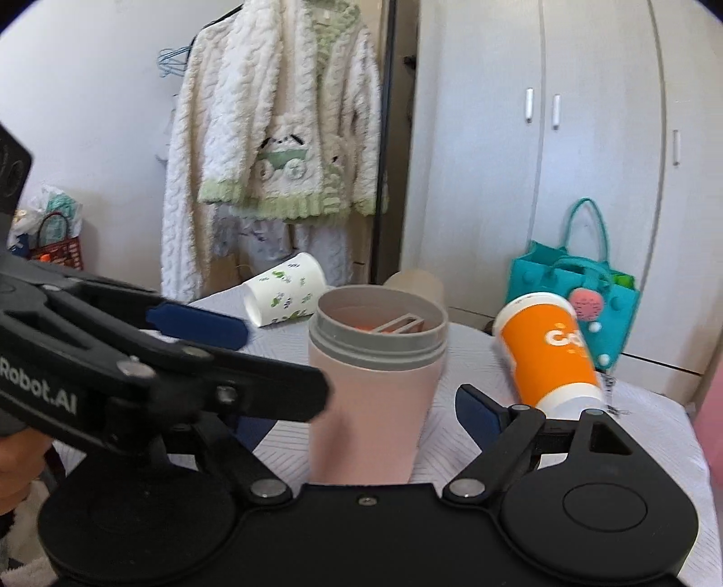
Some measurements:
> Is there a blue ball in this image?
Nope
